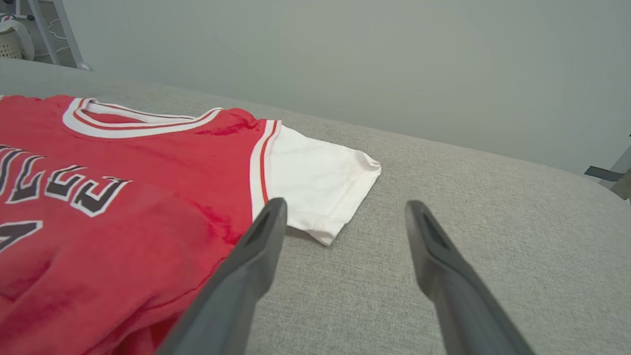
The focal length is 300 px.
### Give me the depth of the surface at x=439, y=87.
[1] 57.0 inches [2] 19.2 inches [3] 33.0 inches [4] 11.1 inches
[2] 19.2 inches

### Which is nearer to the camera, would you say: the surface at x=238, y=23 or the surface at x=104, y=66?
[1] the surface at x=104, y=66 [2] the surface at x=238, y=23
[2] the surface at x=238, y=23

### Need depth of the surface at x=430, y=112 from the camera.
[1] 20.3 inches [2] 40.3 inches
[1] 20.3 inches

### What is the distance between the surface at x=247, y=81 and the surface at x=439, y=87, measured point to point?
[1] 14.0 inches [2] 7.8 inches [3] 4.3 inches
[1] 14.0 inches

